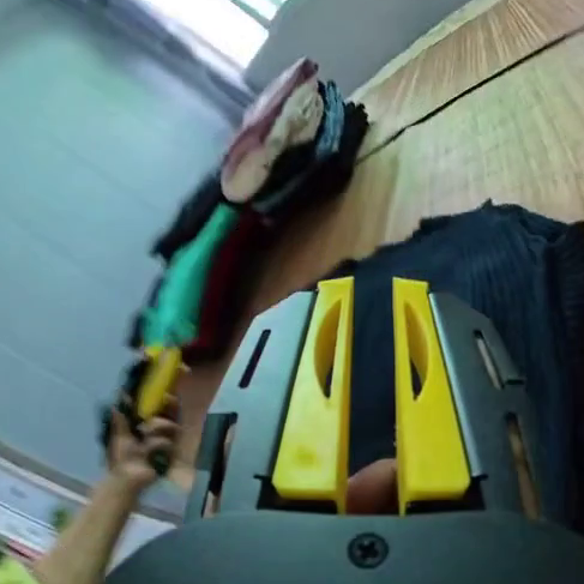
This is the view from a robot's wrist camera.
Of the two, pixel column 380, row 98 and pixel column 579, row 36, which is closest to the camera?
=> Pixel column 579, row 36
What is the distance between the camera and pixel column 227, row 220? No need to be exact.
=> Approximately 33 inches
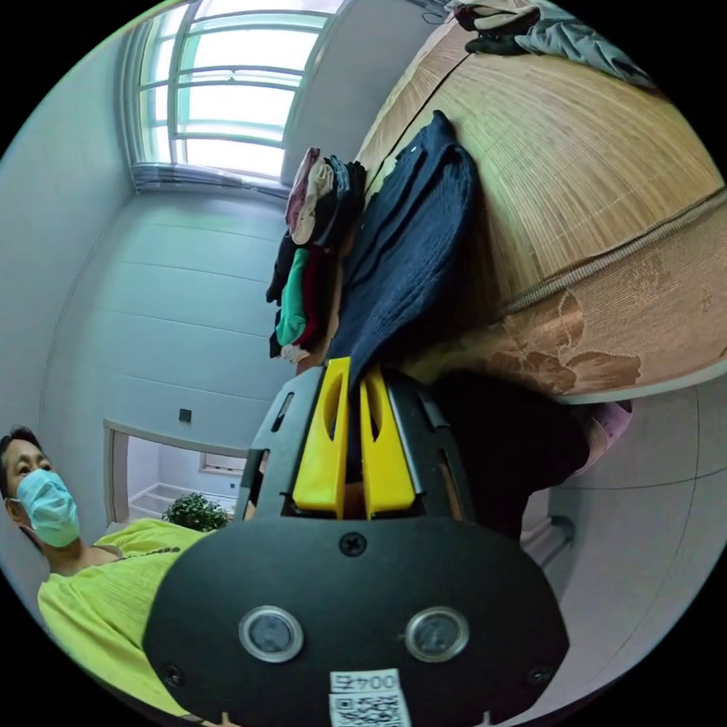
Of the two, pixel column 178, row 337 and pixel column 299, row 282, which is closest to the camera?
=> Pixel column 299, row 282
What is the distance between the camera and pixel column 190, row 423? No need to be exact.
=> Approximately 55 inches
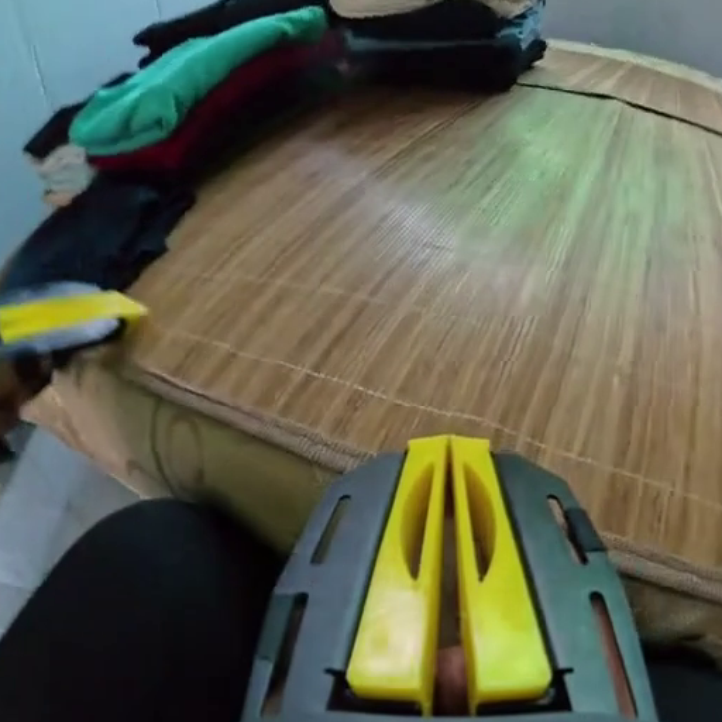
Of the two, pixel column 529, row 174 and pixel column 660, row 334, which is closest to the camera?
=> Pixel column 660, row 334
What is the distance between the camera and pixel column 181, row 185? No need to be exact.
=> Approximately 19 inches
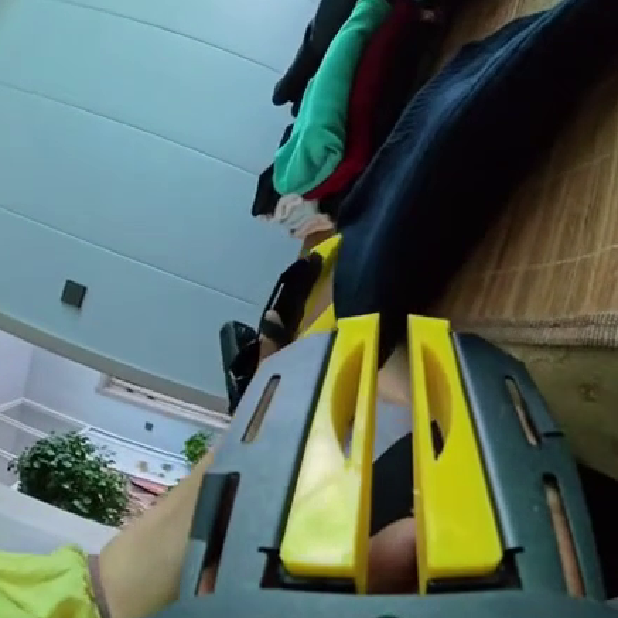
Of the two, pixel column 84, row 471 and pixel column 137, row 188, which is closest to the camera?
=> Pixel column 137, row 188
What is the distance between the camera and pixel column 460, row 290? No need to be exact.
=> Approximately 10 inches
